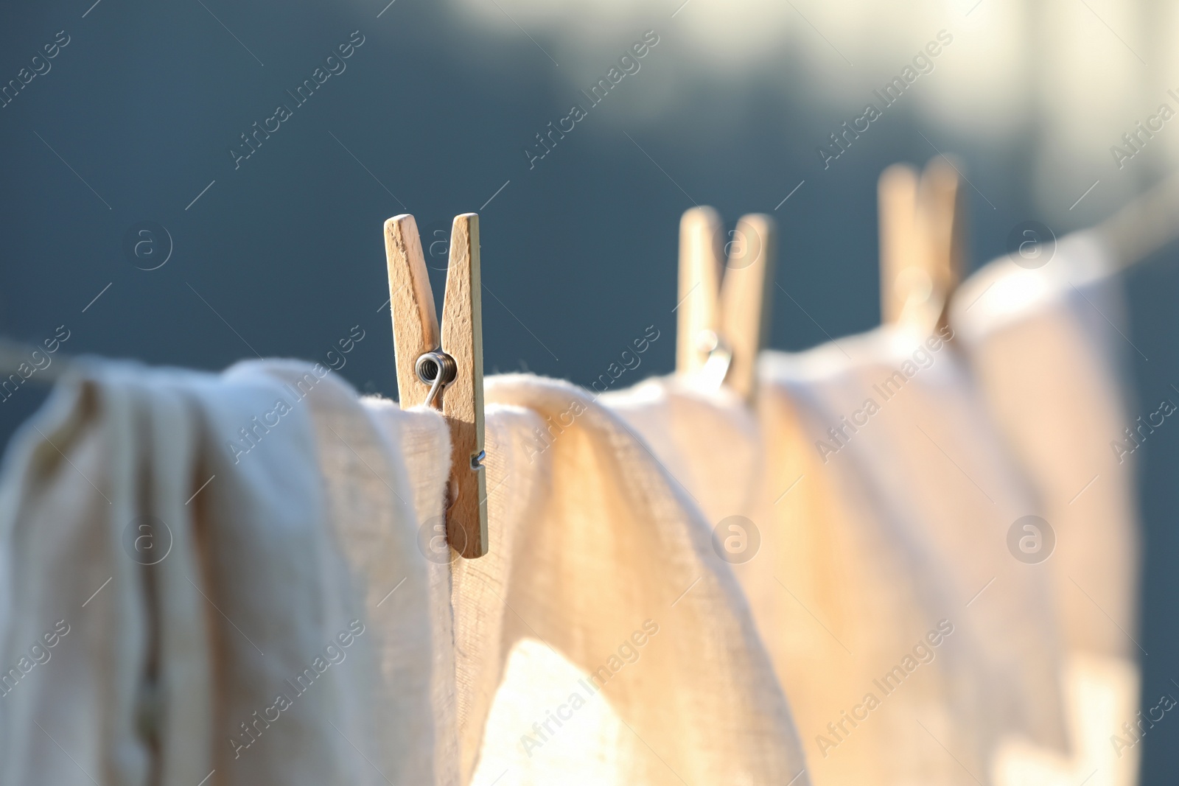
[INFO] the wooden clothespin at (x=443, y=362) camera range: 30.9 cm
[INFO] the surface at (x=718, y=297) distance from the wooden clothespin at (x=443, y=362): 12.0 cm
[INFO] depth of the surface at (x=846, y=581): 41.0 cm
[INFO] dist the surface at (x=147, y=409) to the surface at (x=846, y=581): 21.2 cm
[INFO] larger camera distance the surface at (x=718, y=297) or the surface at (x=148, y=485): The surface at (x=718, y=297)
